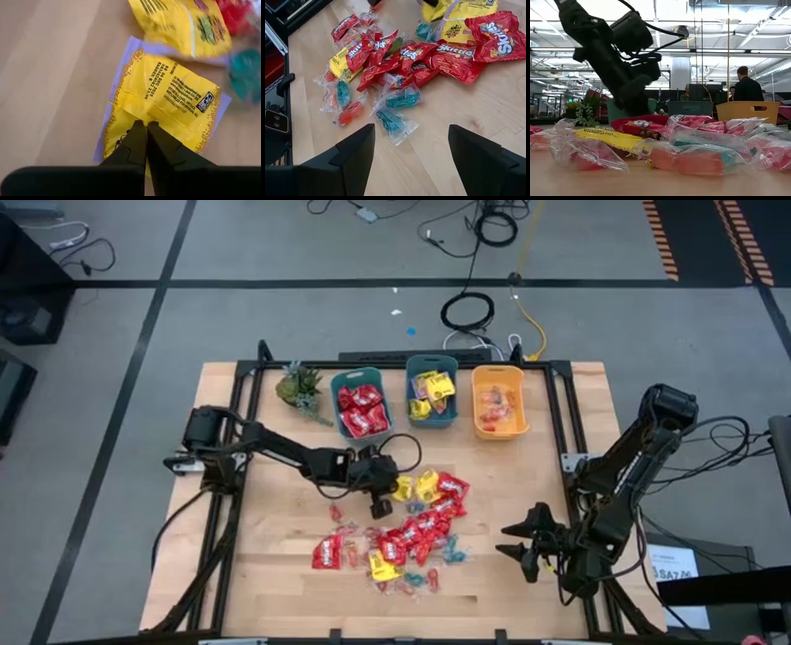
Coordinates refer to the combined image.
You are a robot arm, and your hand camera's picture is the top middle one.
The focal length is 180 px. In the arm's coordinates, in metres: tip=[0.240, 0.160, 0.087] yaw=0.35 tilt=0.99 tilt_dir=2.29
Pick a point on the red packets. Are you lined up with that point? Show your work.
Red packets: at (501, 37)
Where the gripper would land if lowered straight down: (452, 160)
Gap right in the picture ≈ 0.084 m
Gap up in the picture ≈ 0.134 m
Picture right, in the arm's axes = (cos(yaw), sin(yaw)) = (cos(0.35), sin(0.35)) = (0.939, 0.343)
Picture up, in the arm's axes = (-sin(yaw), cos(yaw)) = (-0.343, 0.939)
Move = gap right * picture right + gap up * picture up = 0.084 * (0.939, 0.343) + 0.134 * (-0.343, 0.939) = (0.033, 0.155) m
New position = tip + move = (0.240, 0.160) + (0.033, 0.155) = (0.273, 0.315) m
Length of the move = sqrt(0.033^2 + 0.155^2) = 0.158 m
Lined up (within 0.02 m)? 0.158 >= 0.02, so no
